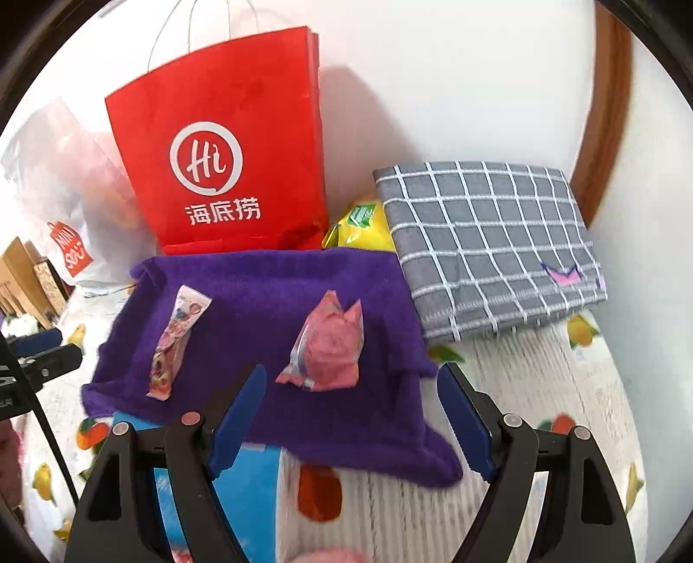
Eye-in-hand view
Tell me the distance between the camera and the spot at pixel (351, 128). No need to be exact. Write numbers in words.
Thirty-one centimetres
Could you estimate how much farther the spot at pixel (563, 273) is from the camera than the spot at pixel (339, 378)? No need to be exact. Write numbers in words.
Nine centimetres
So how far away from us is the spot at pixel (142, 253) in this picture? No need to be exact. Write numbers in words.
Twenty-nine centimetres
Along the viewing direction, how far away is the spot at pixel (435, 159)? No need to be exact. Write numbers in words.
Thirty-five centimetres
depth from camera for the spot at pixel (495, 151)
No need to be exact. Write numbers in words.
Thirty-three centimetres
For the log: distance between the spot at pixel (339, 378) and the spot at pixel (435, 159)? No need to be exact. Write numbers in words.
Thirty-three centimetres
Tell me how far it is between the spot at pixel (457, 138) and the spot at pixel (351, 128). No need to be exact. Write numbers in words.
Sixteen centimetres
